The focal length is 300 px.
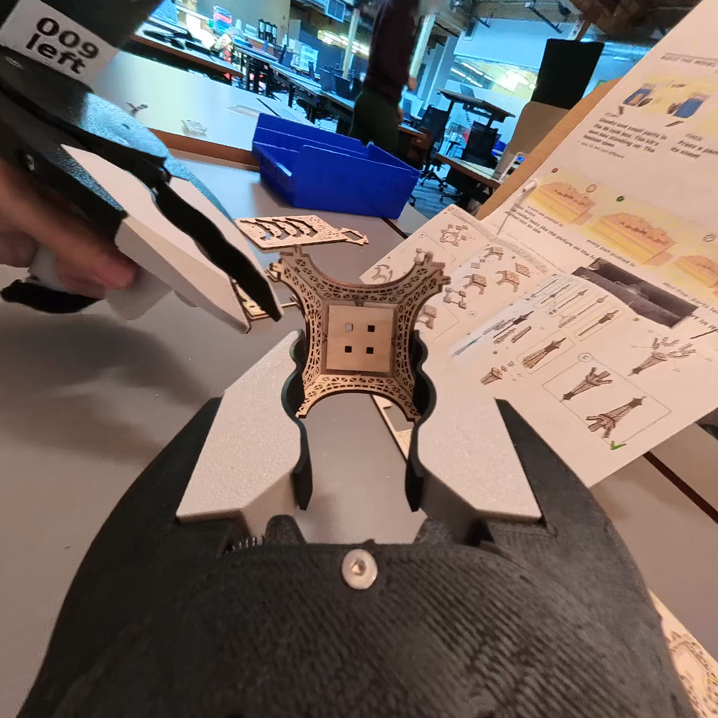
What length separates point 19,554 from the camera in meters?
0.137

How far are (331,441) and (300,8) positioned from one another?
24.513 ft

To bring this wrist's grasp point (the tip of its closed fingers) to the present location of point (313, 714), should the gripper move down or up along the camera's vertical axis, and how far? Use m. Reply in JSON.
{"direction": "down", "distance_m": 0.058}

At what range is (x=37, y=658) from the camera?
118mm

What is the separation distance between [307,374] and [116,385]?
157mm

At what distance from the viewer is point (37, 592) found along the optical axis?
13.0 centimetres

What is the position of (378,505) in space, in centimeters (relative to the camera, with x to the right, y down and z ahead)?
(1.3, 9.8, 20.3)

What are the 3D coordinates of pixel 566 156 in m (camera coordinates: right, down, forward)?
(0.252, -0.246, 0.366)

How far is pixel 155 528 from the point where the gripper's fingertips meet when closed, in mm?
113

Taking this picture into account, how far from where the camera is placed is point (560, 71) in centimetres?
145.1

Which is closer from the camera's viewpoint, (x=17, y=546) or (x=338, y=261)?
(x=17, y=546)

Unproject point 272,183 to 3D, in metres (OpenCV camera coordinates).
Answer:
(-0.175, -0.354, 0.609)

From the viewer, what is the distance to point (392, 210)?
0.676 meters

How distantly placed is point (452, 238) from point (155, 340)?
0.355 m

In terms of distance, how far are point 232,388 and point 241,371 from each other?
165 millimetres

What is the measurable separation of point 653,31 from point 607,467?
839.8cm

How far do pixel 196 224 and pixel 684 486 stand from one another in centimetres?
49.4

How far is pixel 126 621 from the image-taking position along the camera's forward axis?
0.047 meters

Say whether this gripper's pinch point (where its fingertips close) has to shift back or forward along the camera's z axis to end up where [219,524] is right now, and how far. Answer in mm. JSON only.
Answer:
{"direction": "back", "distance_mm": 93}

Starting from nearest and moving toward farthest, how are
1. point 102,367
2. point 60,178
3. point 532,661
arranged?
point 532,661
point 60,178
point 102,367

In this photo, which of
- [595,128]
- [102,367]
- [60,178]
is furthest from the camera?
[595,128]

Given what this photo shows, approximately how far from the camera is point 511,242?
367mm

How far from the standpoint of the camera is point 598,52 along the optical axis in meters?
1.295

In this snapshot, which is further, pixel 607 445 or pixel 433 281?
pixel 607 445

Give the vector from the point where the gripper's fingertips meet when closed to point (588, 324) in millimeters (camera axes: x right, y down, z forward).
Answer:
(208, -17, 121)

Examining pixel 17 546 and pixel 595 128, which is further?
pixel 595 128

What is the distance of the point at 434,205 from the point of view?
398.6 centimetres
